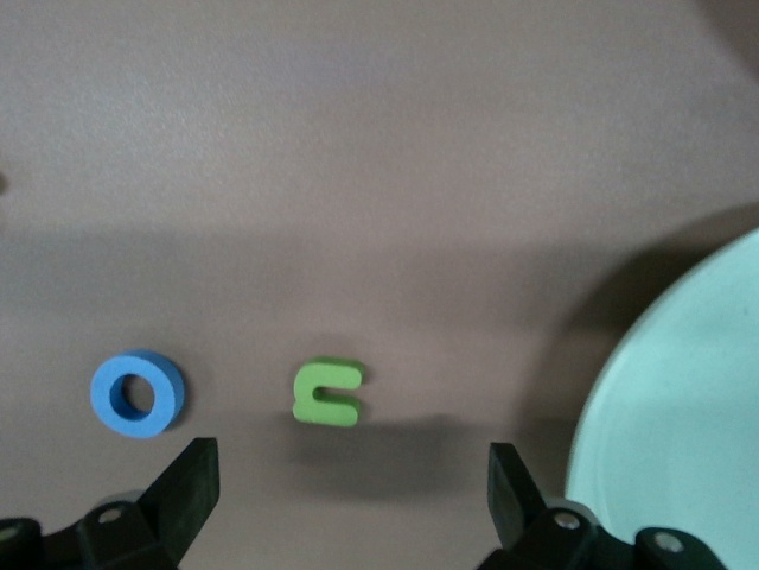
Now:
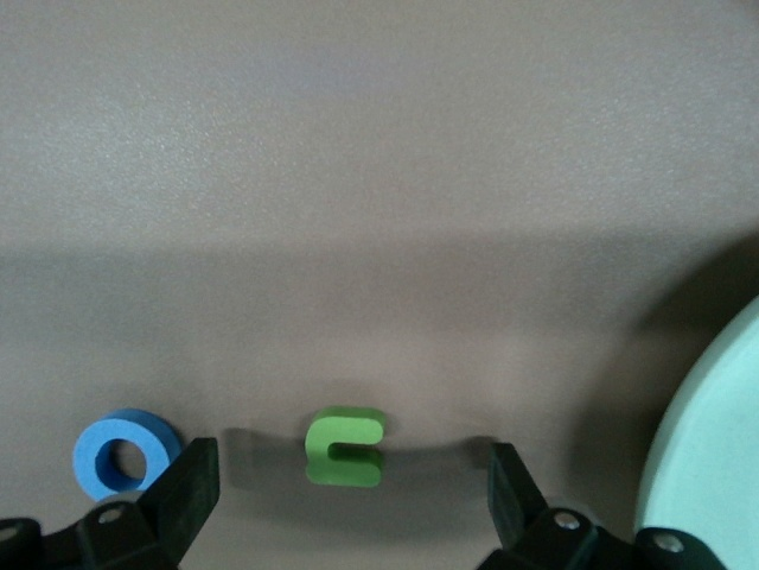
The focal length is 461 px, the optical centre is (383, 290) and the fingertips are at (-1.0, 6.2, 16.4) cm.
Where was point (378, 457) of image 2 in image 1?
[356, 401]
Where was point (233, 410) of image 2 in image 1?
[232, 355]
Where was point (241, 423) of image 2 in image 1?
[238, 366]
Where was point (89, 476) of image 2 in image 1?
[104, 405]
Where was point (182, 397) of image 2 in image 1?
[188, 341]
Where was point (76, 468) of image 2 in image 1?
[92, 397]
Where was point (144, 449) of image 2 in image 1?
[152, 383]
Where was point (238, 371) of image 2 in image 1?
[239, 323]
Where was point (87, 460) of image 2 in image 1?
[102, 390]
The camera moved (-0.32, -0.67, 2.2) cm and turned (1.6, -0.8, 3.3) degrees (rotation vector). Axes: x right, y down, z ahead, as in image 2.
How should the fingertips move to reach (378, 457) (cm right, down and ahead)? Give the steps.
Same point in image 1: (356, 401)
Lens distortion: small
Without the rotation = (356, 401) rotated by (-1.6, 0.8, -3.3) degrees = (369, 416)
Parallax in y = 416 - 457 = -41 px
Pixels from centre = 416 - 290 = 126 px
Depth = (focal length · move down - pixels from centre · move ahead) / parallax = (461 · (-0.67) - 126 · 2.2) / (-41) = (-308.87 - 277.2) / (-41) = -586.07 / (-41) = 14.3 cm
Right of the camera = (x - centre x) · depth / focal length = (378 - 383) · 14.3 / 461 = -0.2 cm
Down from the camera = (y - centre y) · depth / focal length = (457 - 290) · 14.3 / 461 = 5.2 cm
Offset = (right, down, depth) - fingertips = (-0.2, 5.2, 14.3) - (-1.0, 6.2, 16.4) = (0.8, -1.0, -2.1) cm
If I closed now, would that point be between the fingertips? maybe
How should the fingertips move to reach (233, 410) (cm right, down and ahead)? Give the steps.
Same point in image 1: (232, 355)
Lens distortion: small
Without the rotation = (232, 355) rotated by (-1.6, 0.8, -3.3) degrees = (243, 376)
Parallax in y = 376 - 410 = -34 px
Pixels from centre = 376 - 290 = 86 px
Depth = (focal length · move down - pixels from centre · move ahead) / parallax = (461 · (-0.67) - 86 · 2.2) / (-34) = (-308.87 - 189.2) / (-34) = -498.07 / (-34) = 14.6 cm
Right of the camera = (x - centre x) · depth / focal length = (233 - 383) · 14.6 / 461 = -4.8 cm
Down from the camera = (y - centre y) · depth / focal length = (410 - 290) · 14.6 / 461 = 3.8 cm
Offset = (right, down, depth) - fingertips = (-4.8, 3.8, 14.6) - (-1.0, 6.2, 16.4) = (-3.8, -2.4, -1.8) cm
If I closed now, would that point be between the fingertips? no
